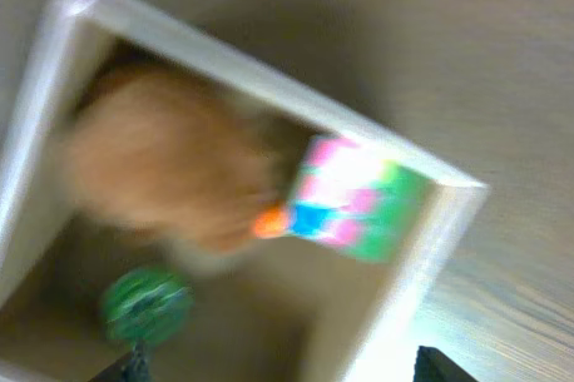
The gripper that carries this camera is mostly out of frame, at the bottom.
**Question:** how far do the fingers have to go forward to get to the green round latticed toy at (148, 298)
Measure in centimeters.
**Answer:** Roughly 15.3 cm ahead of the tips.

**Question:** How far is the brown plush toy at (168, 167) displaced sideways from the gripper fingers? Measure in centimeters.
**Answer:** That's 5.0 cm left.

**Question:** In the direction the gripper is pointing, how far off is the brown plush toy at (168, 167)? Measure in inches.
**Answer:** About 4.5 in along the axis.

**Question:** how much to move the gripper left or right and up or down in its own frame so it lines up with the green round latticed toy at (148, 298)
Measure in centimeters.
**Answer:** Go 8.3 cm left and 8.8 cm down.

